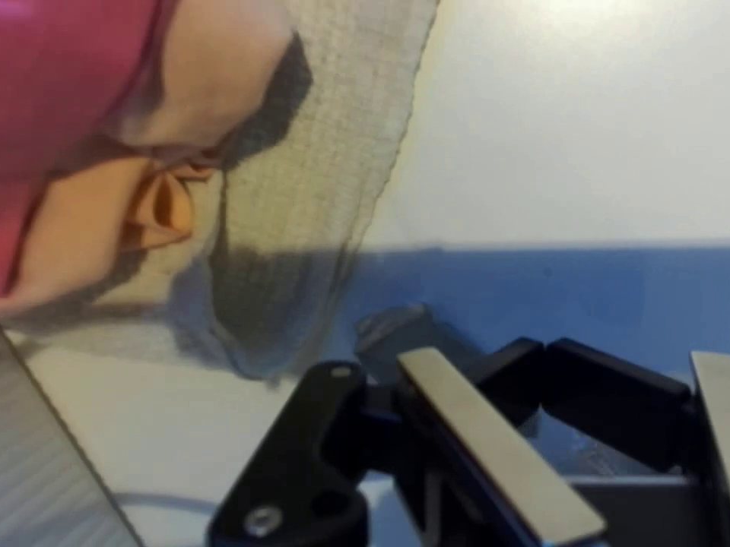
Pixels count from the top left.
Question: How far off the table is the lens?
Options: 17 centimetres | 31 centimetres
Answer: 17 centimetres

